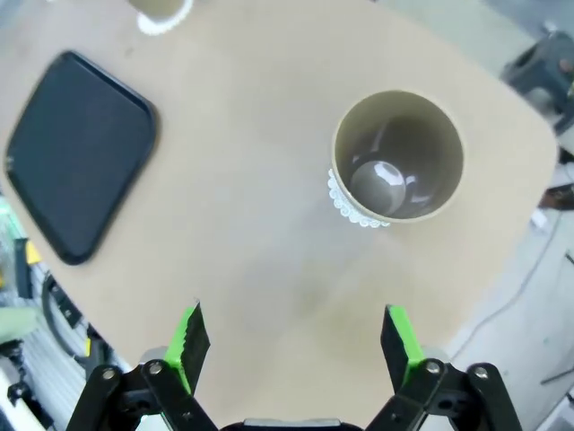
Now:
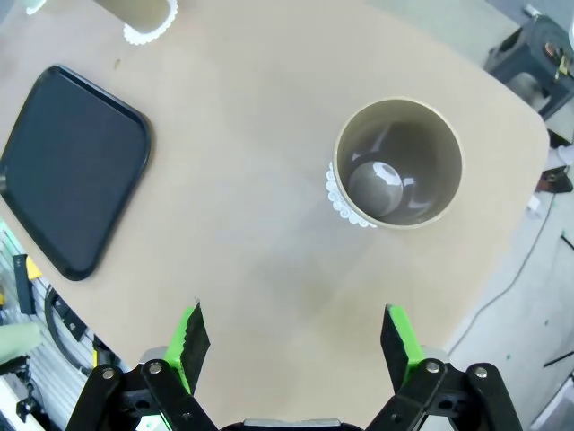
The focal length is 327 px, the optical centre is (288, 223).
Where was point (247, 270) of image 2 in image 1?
[244, 264]
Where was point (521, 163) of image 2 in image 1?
[528, 172]
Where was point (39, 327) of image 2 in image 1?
[35, 312]
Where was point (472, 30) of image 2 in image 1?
[486, 43]
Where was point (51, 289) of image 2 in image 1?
[49, 275]
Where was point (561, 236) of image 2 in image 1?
[566, 255]
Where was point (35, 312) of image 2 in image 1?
[32, 297]
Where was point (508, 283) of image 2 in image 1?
[510, 299]
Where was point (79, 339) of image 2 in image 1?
[73, 327]
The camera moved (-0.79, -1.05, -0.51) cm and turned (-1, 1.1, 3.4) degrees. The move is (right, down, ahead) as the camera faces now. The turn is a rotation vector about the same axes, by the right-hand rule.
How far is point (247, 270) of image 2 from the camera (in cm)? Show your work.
Match in image 1: (244, 264)
Lens distortion: small
With the camera's turn undone = (244, 264) rotated by (1, -1.1, -3.4) degrees = (240, 261)
Disparity in y = 261 - 270 = -9 px, too small to triangulate
Depth by eye ~ 37.2 cm
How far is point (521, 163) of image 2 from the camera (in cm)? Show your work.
Match in image 1: (528, 172)
Lens distortion: too large to triangulate
Depth by eye ~ 32.4 cm
